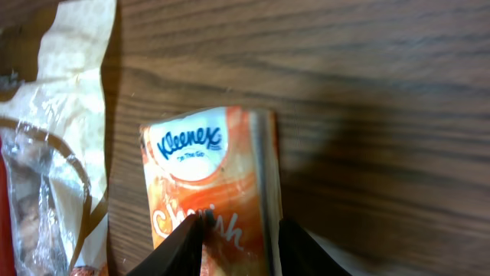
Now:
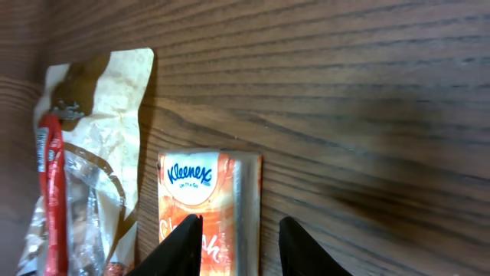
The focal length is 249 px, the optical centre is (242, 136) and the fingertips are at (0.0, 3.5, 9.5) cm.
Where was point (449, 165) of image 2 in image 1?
out of view
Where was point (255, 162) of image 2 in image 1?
[267, 119]
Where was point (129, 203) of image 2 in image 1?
[96, 191]
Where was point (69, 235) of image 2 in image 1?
[15, 239]
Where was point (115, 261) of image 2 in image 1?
[81, 265]
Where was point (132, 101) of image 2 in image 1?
[92, 58]
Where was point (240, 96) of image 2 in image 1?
[231, 39]
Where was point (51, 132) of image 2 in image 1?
out of view
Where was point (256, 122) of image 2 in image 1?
[253, 66]
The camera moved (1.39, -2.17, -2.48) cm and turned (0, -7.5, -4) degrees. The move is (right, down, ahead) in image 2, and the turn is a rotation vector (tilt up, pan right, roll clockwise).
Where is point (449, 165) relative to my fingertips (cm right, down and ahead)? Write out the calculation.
In image 1: out of view, so can't triangulate
Depth ≈ 9.0 cm
Right of the camera = (x - centre x) · depth / focal length = (449 - 242) · 9.0 / 249 = 7.5 cm
Down from the camera = (y - centre y) · depth / focal length = (165 - 136) · 9.0 / 249 = 1.0 cm
From the fingertips = (right, down, depth) - fingertips = (7.5, 1.0, 9.0) - (0.0, 3.5, 9.5) = (7.5, -2.5, -0.5) cm
Is that point where the fingertips would close? no
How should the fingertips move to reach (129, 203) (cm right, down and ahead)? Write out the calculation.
In image 1: (96, 191)
Lens distortion: small
With the camera's turn undone = (96, 191) rotated by (0, 7.5, 4) degrees = (134, 179)
Shift in y = 179 - 203 = -24 px
Pixels from centre = 179 - 136 = 43 px
Depth = (focal length · move down - pixels from centre · move ahead) / shift = (249 · (-2.17) - 43 · (-2.48)) / (-24) = (-540.33 - (-106.64)) / (-24) = -433.69 / (-24) = 18.1 cm
Right of the camera = (x - centre x) · depth / focal length = (129 - 242) · 18.1 / 249 = -8.2 cm
Down from the camera = (y - centre y) · depth / focal length = (203 - 136) · 18.1 / 249 = 4.9 cm
From the fingertips = (right, down, depth) - fingertips = (-8.2, 4.9, 18.1) - (0.0, 3.5, 9.5) = (-8.2, 1.4, 8.6) cm
Is that point where the fingertips would close? no
